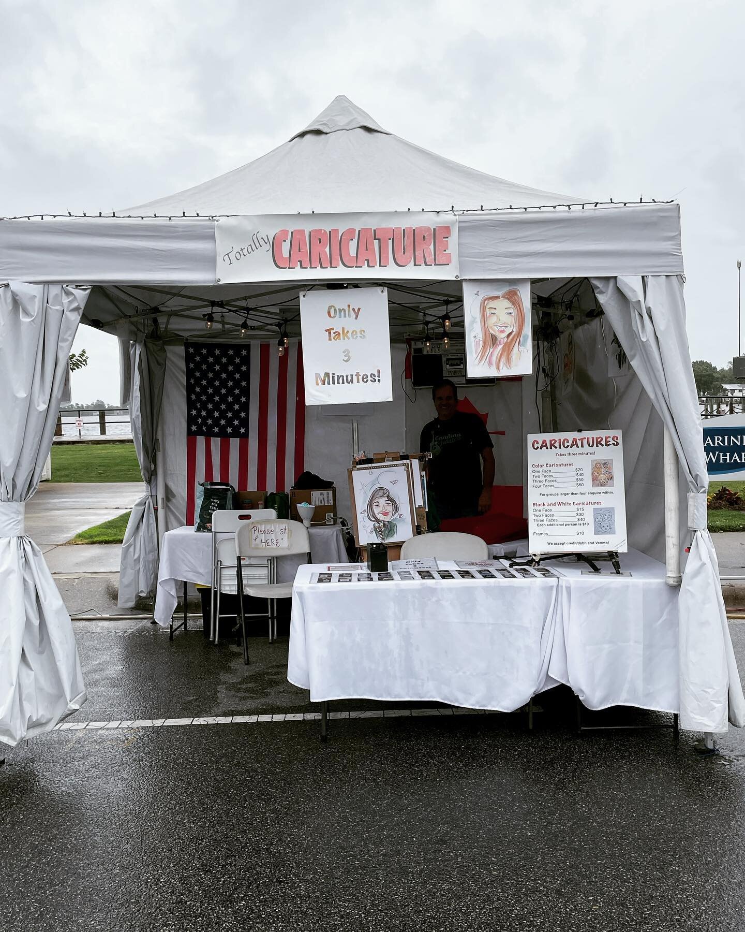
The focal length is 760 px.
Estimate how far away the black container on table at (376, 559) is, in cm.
433.2
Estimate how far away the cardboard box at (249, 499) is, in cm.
680.1
